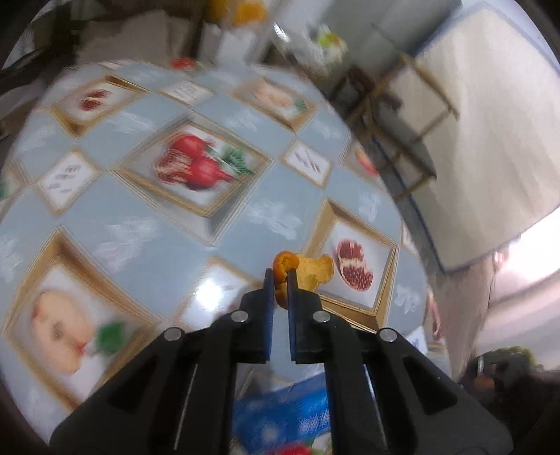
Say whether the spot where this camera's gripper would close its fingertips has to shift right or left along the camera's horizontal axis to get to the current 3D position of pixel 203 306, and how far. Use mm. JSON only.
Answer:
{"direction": "left", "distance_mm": 60}

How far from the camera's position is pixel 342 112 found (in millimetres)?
1469

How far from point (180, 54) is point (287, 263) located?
1.166 m

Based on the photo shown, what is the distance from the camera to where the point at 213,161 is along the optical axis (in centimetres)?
21.5

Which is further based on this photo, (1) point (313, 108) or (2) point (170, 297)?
(1) point (313, 108)

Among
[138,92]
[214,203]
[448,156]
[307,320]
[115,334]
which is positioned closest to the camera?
[307,320]

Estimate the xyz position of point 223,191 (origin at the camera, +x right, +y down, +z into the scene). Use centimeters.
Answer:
(-5.7, -3.1, 20.4)

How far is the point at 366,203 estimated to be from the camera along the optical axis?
29.1cm

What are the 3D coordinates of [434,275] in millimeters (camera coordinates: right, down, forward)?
(1029, 356, 1145)

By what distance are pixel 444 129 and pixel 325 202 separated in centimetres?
145.2

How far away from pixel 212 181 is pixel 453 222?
60.33 inches

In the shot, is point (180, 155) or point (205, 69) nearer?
point (180, 155)

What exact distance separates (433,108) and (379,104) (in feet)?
2.340

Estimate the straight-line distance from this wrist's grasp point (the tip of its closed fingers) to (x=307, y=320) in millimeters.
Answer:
55

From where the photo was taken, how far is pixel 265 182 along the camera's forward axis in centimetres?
23.2

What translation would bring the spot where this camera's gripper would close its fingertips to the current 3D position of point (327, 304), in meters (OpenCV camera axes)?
(0.045, 0.045, 0.065)

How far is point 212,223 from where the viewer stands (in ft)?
0.607

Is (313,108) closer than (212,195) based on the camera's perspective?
No

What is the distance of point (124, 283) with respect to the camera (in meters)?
0.128

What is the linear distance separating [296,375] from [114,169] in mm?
256

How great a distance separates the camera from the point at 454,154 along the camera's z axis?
1.027 m

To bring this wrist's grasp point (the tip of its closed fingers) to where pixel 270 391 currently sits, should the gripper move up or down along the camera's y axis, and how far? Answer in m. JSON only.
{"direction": "down", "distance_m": 0.103}

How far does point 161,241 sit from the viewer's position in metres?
0.157

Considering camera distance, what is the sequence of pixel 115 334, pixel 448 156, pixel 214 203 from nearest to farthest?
pixel 115 334 → pixel 214 203 → pixel 448 156

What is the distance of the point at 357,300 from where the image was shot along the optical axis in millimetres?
212

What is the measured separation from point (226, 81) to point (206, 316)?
354mm

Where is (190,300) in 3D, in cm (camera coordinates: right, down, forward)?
(-7.0, 5.9, 14.8)
